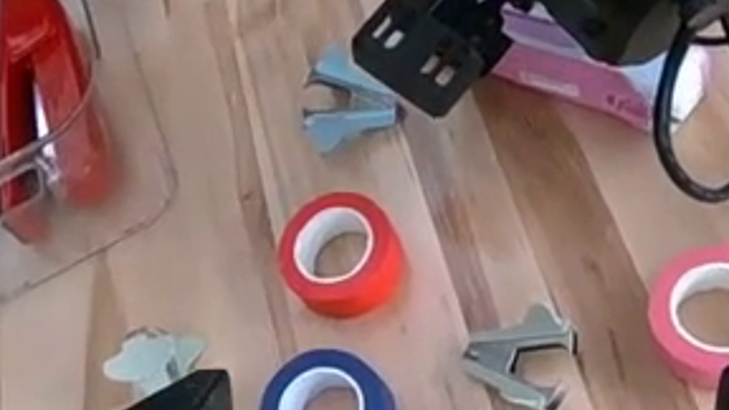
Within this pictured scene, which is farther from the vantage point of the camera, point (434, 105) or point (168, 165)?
point (168, 165)

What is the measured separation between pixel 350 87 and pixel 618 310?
0.201 metres

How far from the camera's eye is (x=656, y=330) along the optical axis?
358 mm

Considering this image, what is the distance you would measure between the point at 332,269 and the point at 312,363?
6.3cm

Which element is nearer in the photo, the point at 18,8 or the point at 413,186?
the point at 413,186

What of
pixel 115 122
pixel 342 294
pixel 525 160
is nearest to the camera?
pixel 342 294

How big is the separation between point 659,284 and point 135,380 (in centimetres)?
25.6

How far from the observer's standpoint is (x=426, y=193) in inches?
17.92

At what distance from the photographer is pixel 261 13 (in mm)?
563

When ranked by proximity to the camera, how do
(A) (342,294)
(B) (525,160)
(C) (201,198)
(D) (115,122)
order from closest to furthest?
(A) (342,294), (B) (525,160), (C) (201,198), (D) (115,122)

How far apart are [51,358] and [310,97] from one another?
0.709 feet

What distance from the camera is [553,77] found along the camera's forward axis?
45.2 centimetres

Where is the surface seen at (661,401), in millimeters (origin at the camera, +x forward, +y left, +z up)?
(363, -137, -90)

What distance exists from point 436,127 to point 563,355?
0.511 feet

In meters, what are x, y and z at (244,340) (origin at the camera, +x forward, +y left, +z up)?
(0.443, 0.064, -0.073)

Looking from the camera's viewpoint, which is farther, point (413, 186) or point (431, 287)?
point (413, 186)

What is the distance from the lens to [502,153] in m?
0.454

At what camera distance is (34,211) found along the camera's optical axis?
0.497m

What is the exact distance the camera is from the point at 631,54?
0.983 ft

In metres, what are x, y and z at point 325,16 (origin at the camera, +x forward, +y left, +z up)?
(0.545, 0.024, 0.122)

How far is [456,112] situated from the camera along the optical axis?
0.476m

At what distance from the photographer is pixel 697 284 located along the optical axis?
1.217 feet

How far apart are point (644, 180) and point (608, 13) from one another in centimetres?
15.2
